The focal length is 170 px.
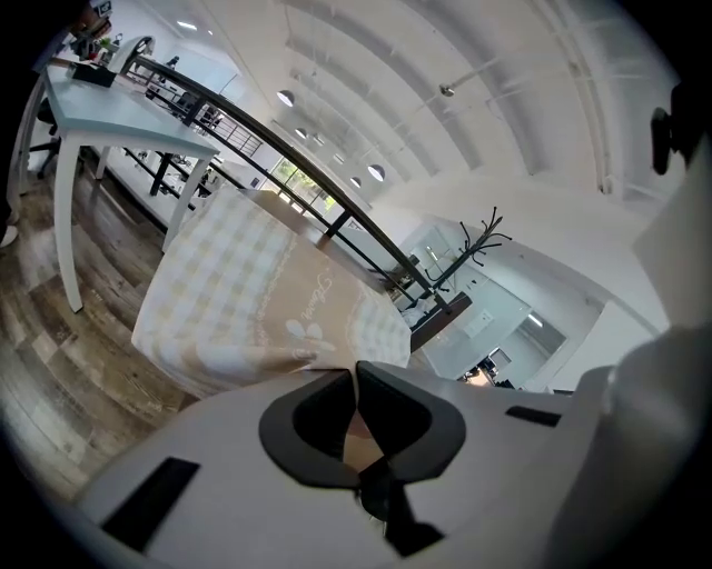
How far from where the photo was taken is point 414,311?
1055mm

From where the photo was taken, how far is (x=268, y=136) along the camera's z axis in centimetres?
65.2

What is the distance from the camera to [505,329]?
2605mm

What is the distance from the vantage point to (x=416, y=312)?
3.455 feet

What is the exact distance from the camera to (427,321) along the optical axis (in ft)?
5.770
